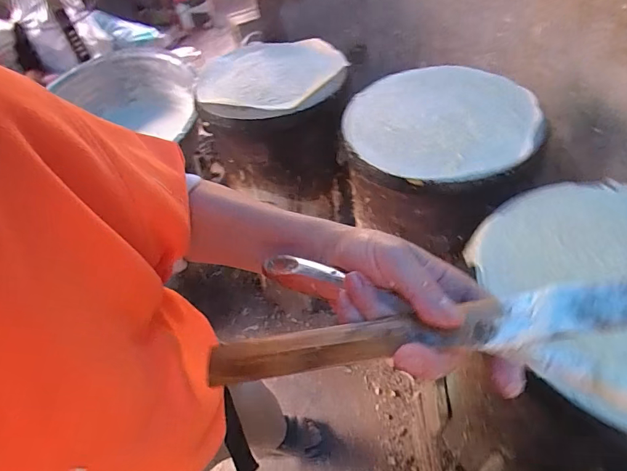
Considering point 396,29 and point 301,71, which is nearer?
point 301,71

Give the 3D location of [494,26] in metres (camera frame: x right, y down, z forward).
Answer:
(0.531, -0.610, 1.187)

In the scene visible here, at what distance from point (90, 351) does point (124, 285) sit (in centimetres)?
3.9

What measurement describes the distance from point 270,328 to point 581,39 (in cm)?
124.9

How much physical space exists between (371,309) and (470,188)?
0.544m

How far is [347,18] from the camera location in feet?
4.570

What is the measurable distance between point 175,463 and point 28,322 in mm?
158

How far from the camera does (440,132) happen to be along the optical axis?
761mm

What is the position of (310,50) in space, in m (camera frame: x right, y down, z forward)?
(-0.009, -0.485, 1.066)

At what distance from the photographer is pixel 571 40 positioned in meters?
0.962

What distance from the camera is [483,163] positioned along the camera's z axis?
68.4 cm

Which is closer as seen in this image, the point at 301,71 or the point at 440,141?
the point at 440,141

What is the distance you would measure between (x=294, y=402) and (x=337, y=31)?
4.277 feet

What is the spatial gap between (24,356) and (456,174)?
0.645 metres

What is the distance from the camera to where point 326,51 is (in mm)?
1028

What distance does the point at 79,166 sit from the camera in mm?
216

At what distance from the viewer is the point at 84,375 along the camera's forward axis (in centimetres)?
20.1

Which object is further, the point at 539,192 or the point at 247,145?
the point at 247,145

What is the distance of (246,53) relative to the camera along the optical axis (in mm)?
1104

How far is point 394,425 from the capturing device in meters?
1.227

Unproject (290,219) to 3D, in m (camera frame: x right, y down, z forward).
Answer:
(-0.018, -0.013, 0.317)

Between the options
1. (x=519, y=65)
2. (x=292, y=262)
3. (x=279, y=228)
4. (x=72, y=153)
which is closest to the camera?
(x=72, y=153)

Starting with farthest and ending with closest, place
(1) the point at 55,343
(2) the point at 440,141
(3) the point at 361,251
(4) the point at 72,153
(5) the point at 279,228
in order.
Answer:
(2) the point at 440,141, (5) the point at 279,228, (3) the point at 361,251, (4) the point at 72,153, (1) the point at 55,343
